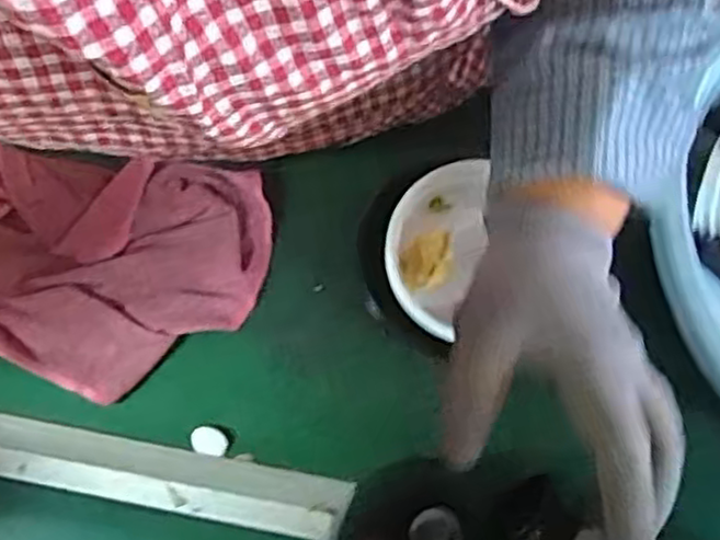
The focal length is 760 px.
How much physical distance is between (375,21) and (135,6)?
8.9 centimetres

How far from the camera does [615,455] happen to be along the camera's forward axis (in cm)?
29.1

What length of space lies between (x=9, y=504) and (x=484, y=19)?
433 millimetres

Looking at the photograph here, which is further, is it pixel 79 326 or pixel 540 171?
pixel 79 326

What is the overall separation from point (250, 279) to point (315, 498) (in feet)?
0.523

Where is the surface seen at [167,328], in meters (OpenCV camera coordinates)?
(-0.133, 0.041, 0.543)

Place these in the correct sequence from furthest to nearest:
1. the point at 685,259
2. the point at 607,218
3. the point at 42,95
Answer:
the point at 685,259
the point at 607,218
the point at 42,95

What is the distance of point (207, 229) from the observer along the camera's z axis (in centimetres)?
56.1

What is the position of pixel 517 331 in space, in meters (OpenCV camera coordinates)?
(0.068, 0.026, 0.319)

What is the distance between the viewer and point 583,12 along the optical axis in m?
0.336

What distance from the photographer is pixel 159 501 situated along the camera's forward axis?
0.516m

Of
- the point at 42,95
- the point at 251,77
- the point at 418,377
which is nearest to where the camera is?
the point at 251,77

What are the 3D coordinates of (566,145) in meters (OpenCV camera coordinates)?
(0.090, -0.054, 0.325)

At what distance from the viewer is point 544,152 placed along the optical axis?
0.333 meters

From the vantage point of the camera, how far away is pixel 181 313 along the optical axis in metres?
0.545

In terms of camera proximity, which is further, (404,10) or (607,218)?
(607,218)

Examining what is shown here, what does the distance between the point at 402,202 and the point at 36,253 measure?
267 millimetres

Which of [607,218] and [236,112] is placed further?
[607,218]

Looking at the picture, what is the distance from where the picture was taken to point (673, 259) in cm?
40.5

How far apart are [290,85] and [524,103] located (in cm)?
11.5

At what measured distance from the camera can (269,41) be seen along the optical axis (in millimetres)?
274

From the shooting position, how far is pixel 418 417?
0.527 m

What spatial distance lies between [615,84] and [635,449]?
15.5 cm
